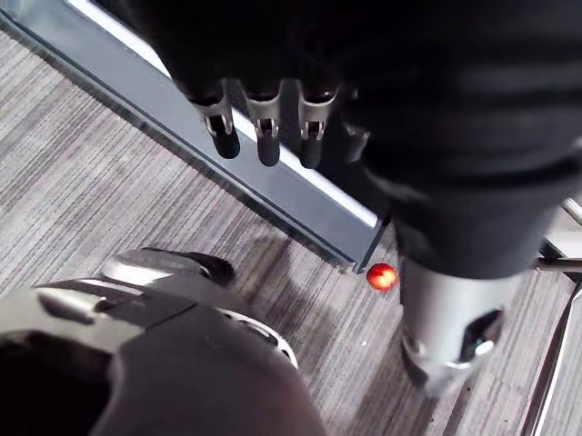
The estimated depth of the spot at pixel x=561, y=24 from the camera is 4.2cm.
The spot at pixel x=561, y=24 and the spot at pixel x=554, y=317 sit about 94.0cm from each other.
The photo places the spot at pixel x=334, y=378 at a depth of 56.8cm.
